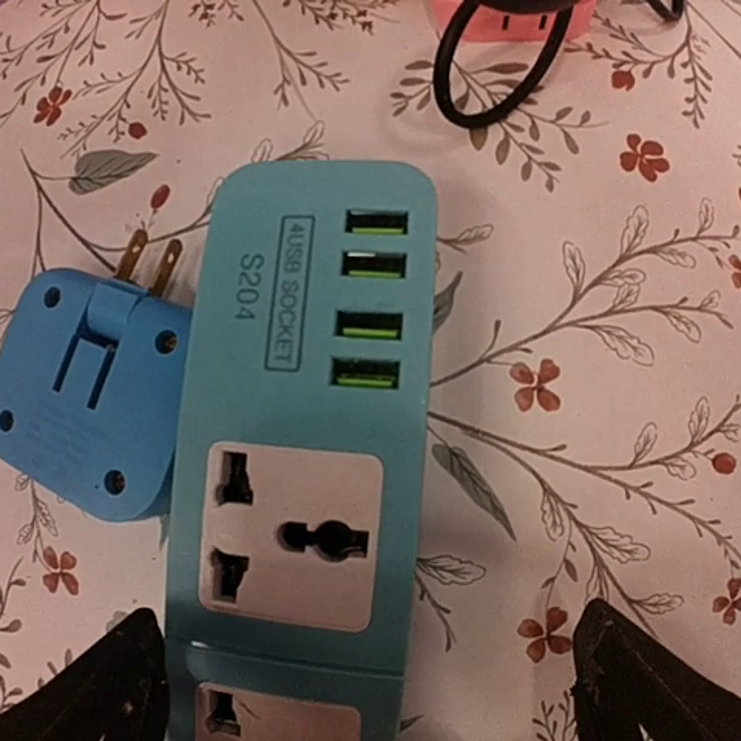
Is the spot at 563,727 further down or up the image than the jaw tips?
In the image, the spot at 563,727 appears further down.
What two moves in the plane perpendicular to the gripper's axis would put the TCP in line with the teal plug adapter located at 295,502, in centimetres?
The sideways and vertical offset from the gripper's axis to the teal plug adapter located at 295,502 is 1.3 cm to the left and 2.4 cm up.
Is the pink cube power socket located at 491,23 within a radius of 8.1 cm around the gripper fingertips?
no
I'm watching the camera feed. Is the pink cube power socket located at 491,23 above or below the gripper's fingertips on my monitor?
In the picture, the pink cube power socket located at 491,23 is above the gripper's fingertips.
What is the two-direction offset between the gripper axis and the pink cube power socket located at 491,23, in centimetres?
It's 4.0 cm to the right and 12.7 cm up in the gripper's frame.
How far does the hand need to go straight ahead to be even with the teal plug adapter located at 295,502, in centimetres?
Close to 1.3 cm.
